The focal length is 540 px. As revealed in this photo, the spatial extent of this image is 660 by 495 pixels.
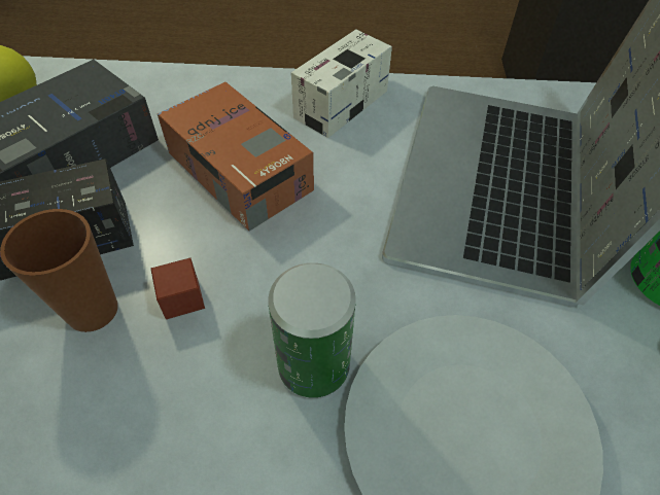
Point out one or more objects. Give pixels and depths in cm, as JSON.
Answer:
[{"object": "box", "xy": [49, 129], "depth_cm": 59.6}, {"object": "plate", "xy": [473, 440], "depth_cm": 45.9}, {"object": "laptop", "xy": [555, 174], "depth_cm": 64.0}]

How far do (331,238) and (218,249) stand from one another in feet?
0.40

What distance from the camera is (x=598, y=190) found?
0.56m

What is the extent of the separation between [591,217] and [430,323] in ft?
0.69

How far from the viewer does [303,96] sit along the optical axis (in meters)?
0.67

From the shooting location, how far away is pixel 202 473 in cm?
44.7

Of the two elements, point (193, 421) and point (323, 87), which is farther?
point (323, 87)

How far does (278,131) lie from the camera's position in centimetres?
60.7

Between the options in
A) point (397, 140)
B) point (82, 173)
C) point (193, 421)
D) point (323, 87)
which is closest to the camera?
point (193, 421)

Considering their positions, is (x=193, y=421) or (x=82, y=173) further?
(x=82, y=173)

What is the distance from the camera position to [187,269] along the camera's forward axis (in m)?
0.52

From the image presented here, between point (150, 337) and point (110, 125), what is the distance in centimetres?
25.5

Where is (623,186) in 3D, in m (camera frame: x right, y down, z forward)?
(0.280, -0.058, 0.505)

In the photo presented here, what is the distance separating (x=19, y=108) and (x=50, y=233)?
219mm

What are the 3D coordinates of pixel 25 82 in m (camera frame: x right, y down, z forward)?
(-0.370, -0.201, 0.677)

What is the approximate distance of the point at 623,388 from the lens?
1.614ft

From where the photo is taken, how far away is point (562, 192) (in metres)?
0.62

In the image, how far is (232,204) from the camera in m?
0.59
